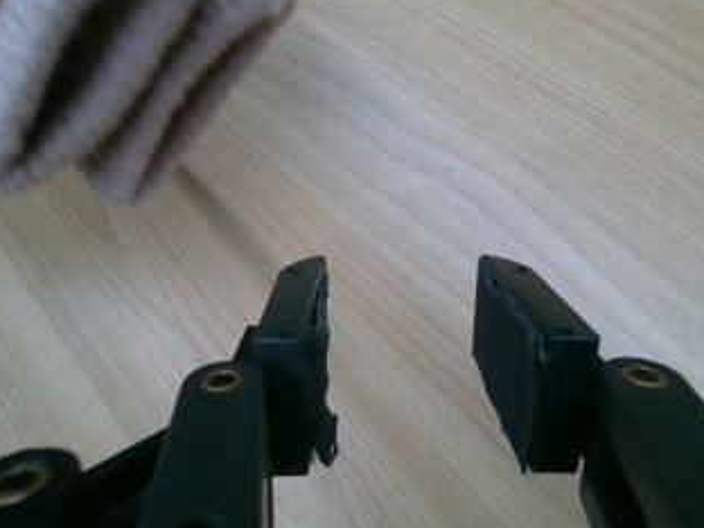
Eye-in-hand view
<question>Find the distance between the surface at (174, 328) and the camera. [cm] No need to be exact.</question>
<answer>19</answer>
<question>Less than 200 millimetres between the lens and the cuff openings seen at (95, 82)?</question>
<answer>Yep</answer>
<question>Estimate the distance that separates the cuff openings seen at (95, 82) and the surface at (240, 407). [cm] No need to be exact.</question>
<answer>9</answer>
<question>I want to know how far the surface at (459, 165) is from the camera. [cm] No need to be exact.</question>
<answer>20</answer>
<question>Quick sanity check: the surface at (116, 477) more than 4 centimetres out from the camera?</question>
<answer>Yep</answer>
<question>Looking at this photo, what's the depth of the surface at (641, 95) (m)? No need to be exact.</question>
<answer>0.20</answer>
